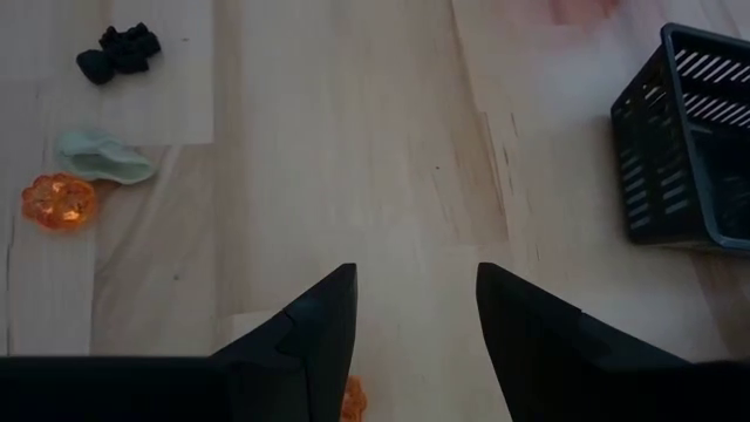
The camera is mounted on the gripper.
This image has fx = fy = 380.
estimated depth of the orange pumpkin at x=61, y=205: 5.9 inches
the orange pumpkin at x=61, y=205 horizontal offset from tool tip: Left: 5.3 inches
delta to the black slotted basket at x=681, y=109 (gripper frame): Right: 5.0 inches; up: 1.5 inches; forward: 3.3 inches
